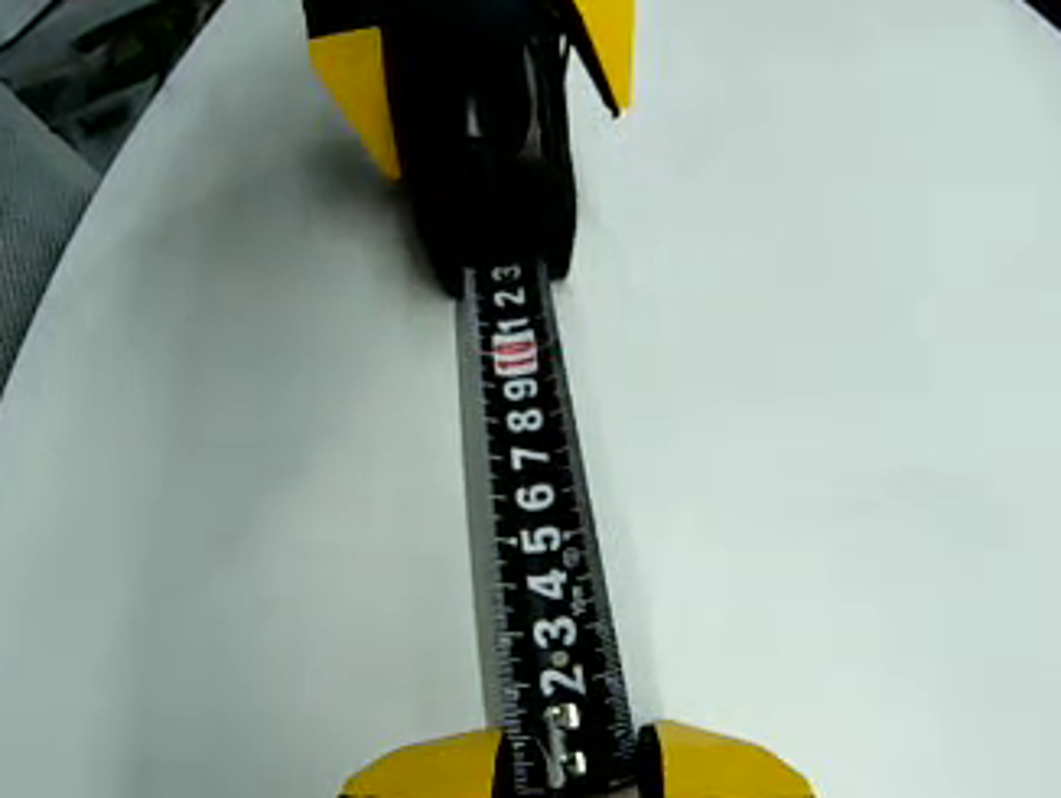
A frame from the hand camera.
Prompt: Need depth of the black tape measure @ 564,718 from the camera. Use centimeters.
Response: I'd say 11.6 cm.

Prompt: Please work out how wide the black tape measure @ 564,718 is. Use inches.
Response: My estimate is 0.9 in.

